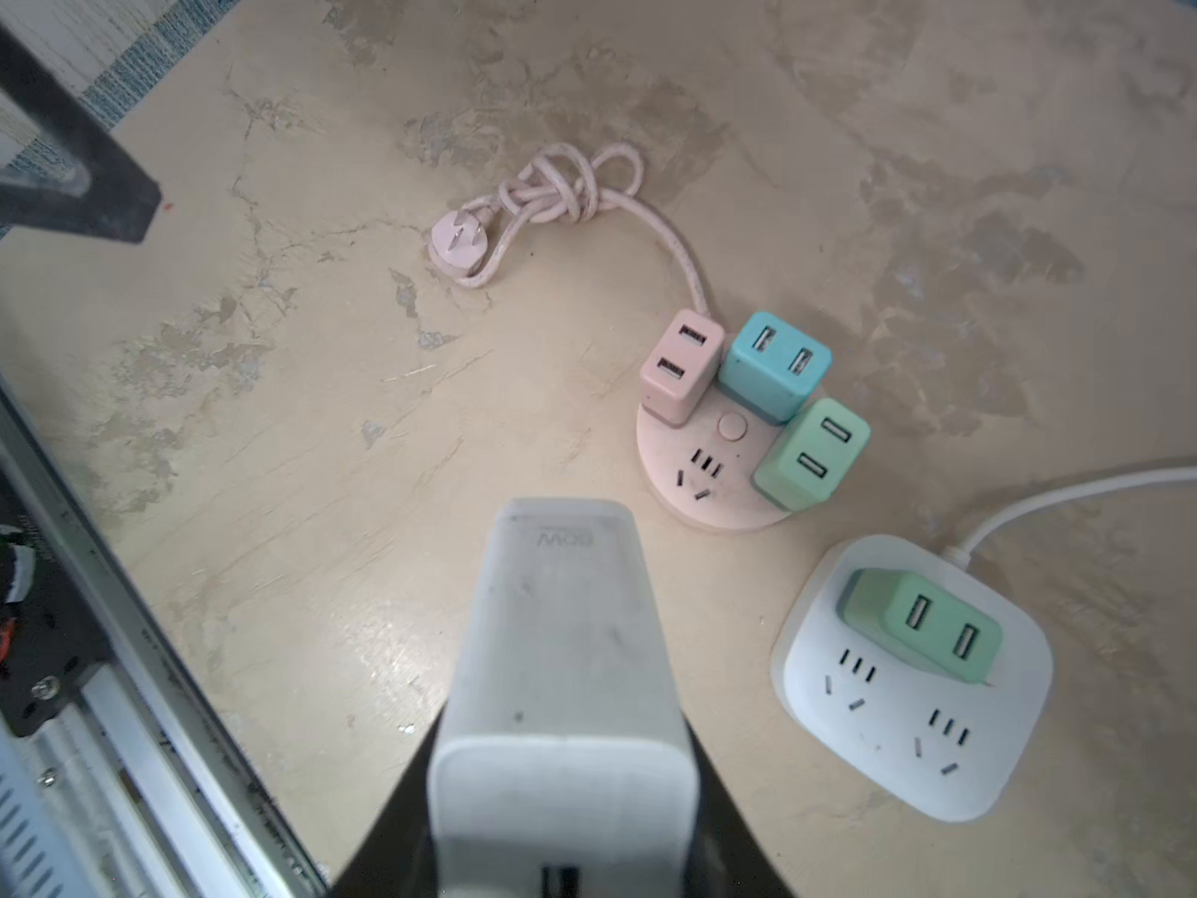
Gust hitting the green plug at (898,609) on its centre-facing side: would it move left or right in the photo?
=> right
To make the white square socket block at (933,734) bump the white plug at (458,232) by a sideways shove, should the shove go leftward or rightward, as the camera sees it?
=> leftward
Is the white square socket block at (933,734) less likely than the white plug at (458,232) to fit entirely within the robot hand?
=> yes
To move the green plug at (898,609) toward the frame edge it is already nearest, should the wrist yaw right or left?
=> left
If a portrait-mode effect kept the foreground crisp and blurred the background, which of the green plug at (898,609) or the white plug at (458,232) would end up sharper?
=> the green plug
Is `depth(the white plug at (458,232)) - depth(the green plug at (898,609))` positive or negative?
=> positive
